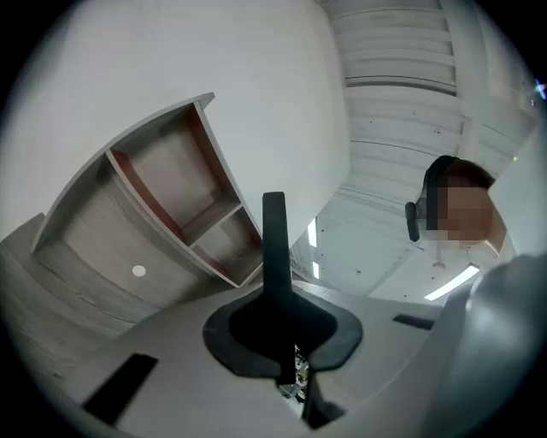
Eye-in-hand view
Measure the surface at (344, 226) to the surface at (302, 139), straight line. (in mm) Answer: approximately 2103 mm
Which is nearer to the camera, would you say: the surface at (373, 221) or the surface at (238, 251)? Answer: the surface at (238, 251)
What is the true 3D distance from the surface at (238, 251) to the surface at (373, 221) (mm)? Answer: approximately 2156 mm
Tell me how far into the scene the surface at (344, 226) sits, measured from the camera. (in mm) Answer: approximately 2325 mm
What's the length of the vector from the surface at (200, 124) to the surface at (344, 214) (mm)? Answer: approximately 2408 mm
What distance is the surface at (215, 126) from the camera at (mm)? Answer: approximately 362 mm
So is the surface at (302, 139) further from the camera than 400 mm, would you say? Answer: yes
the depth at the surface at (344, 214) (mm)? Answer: approximately 2179 mm
